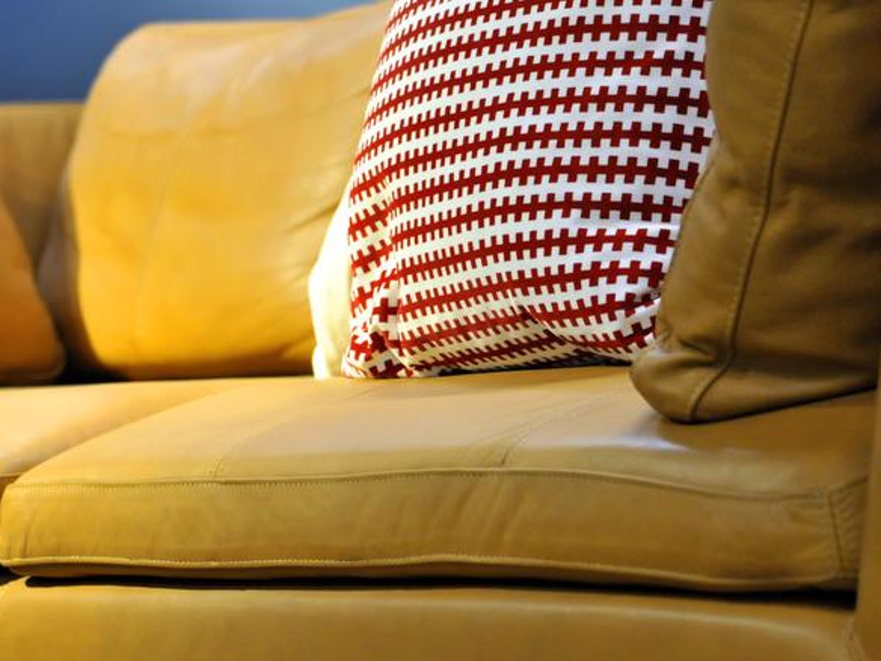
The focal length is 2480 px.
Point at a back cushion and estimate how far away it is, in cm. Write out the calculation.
Position in the image: (207, 195)
Edge pixels: (113, 370), (297, 23)
Apparent size = √((297 - 113)² + (370 - 23)²) = 393 px
Physical size ≈ 45.0 cm
Depth = focal length · physical size / apparent size = 2480 · 45.0 / 393 = 284.0 cm
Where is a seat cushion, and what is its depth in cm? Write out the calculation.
Position in the image: (451, 489)
Edge pixels: (5, 495), (862, 483)
Apparent size = √((862 - 5)² + (495 - 483)²) = 857 px
Physical size ≈ 70.2 cm
Depth = focal length · physical size / apparent size = 2480 · 70.2 / 857 = 203.1 cm
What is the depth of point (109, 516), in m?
2.15
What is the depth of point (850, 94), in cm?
188.0
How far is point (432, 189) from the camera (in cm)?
232.6
